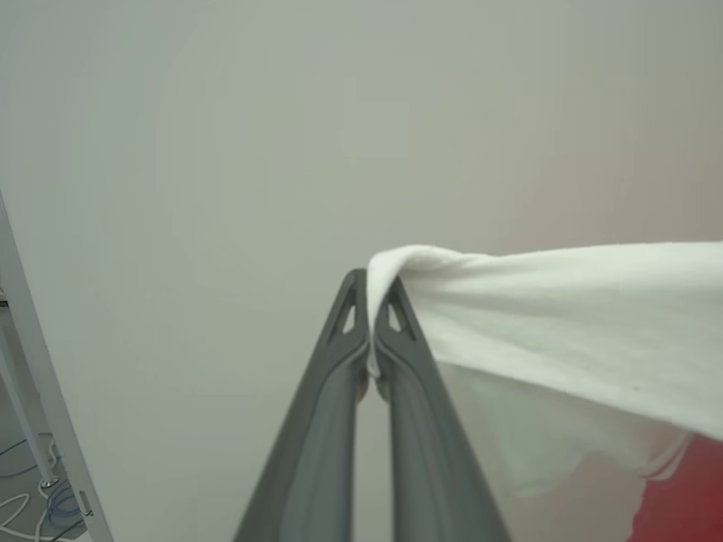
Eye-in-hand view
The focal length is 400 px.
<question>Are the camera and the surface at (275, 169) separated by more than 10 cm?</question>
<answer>Yep.</answer>
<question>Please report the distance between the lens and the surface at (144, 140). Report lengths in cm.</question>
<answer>About 33.1 cm.</answer>
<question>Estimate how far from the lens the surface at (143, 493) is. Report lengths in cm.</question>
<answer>About 44.7 cm.</answer>
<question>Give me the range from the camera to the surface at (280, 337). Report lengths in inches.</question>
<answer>About 13.1 in.</answer>
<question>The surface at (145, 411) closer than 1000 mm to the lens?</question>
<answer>Yep.</answer>
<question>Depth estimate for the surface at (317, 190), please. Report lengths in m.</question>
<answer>About 0.292 m.</answer>
